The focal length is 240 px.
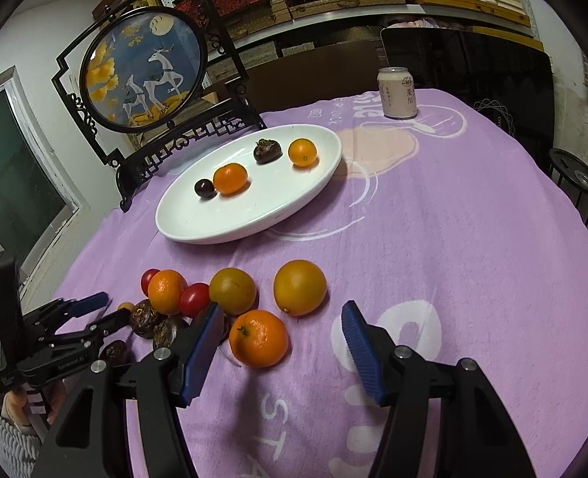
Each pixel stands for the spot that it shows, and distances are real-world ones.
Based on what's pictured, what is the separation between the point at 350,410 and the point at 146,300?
20.0cm

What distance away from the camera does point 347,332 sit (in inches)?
4.21

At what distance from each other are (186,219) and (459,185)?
32.3 centimetres

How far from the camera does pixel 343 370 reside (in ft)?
0.411

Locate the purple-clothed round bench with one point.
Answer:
(462, 244)

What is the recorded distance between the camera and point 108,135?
104.1 cm

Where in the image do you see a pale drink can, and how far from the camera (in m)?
(398, 93), 0.317 m

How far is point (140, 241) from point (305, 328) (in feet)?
0.963

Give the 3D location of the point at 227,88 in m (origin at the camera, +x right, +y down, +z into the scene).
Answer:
(-0.141, -0.332, 0.436)

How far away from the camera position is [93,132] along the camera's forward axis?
377 mm

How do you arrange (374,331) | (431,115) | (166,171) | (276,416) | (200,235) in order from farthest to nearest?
1. (166,171)
2. (431,115)
3. (200,235)
4. (276,416)
5. (374,331)

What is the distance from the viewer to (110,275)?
280 mm

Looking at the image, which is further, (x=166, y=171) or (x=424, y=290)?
(x=166, y=171)

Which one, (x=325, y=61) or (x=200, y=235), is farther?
(x=325, y=61)

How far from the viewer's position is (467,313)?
4.62 inches

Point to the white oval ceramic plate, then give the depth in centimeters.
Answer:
(194,225), 27.6 centimeters

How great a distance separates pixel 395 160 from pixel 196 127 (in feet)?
1.437

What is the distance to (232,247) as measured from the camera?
23.6 cm

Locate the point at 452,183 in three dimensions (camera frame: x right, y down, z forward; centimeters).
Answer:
(16.1, -5.7, 19.9)

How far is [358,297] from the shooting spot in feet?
0.517
